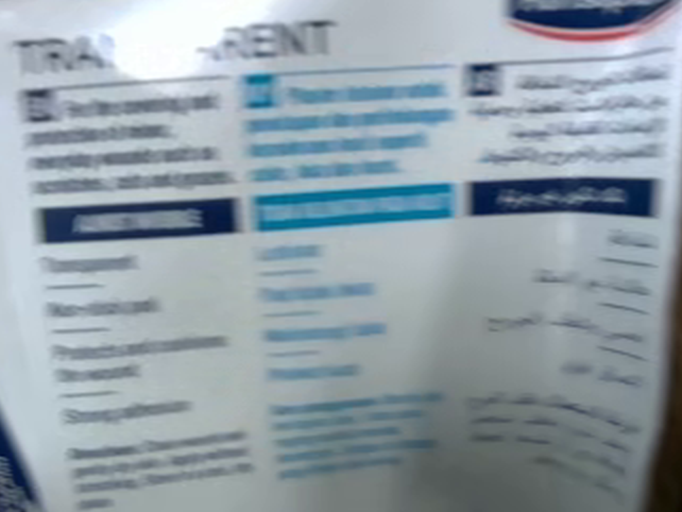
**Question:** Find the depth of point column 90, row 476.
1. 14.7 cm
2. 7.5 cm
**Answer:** 2

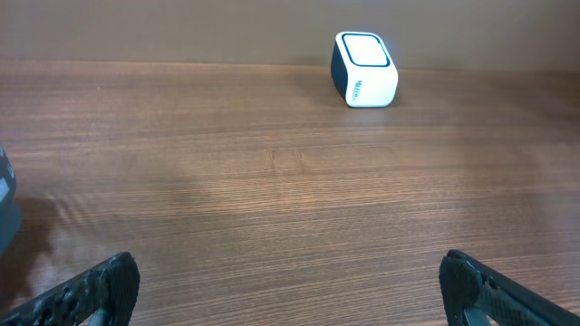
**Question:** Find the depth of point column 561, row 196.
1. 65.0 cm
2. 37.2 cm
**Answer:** 2

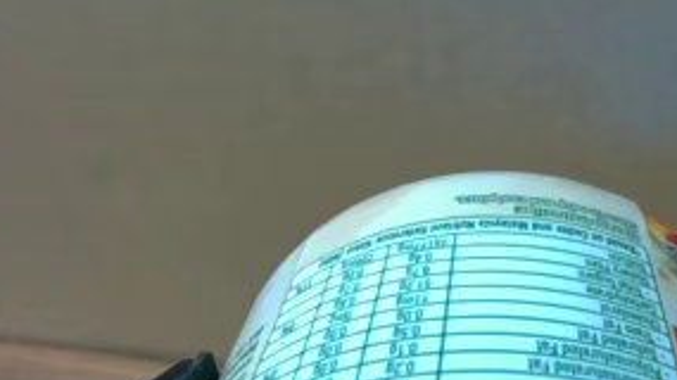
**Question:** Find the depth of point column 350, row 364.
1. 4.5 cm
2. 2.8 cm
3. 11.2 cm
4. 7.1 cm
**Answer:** 4

